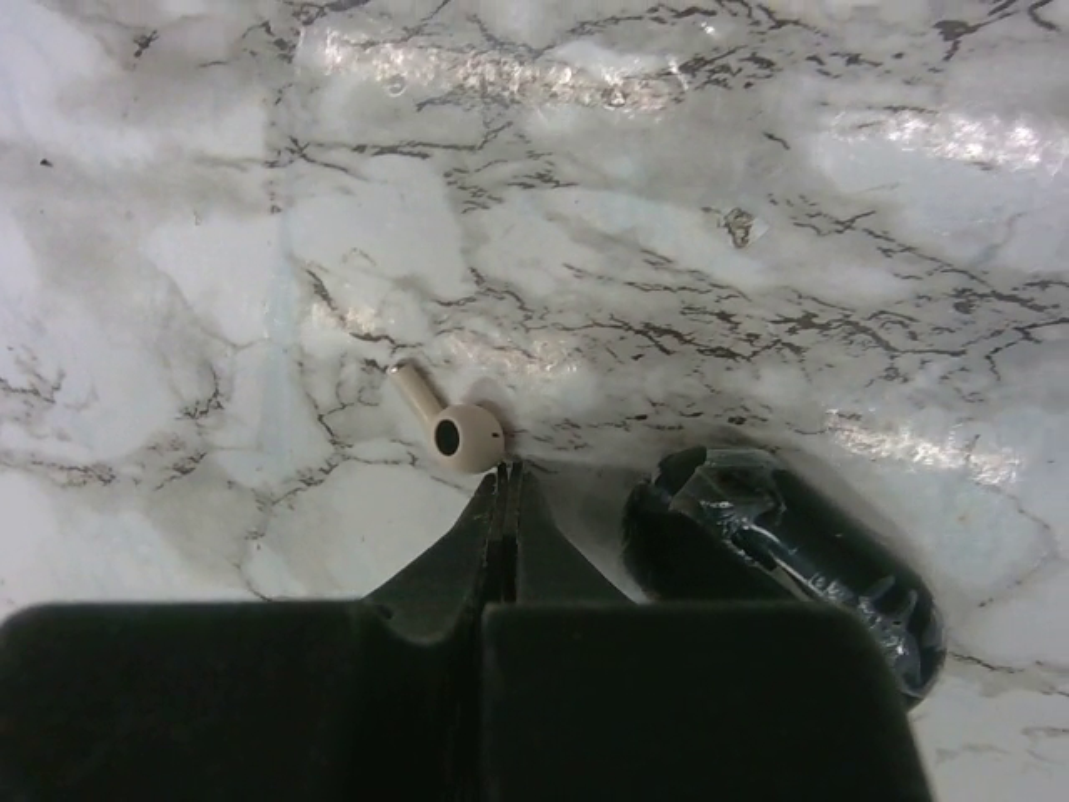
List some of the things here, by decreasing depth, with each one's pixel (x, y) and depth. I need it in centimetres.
beige wireless earbud: [465, 438], 14.4 cm
black glossy plastic object: [727, 523], 11.6 cm

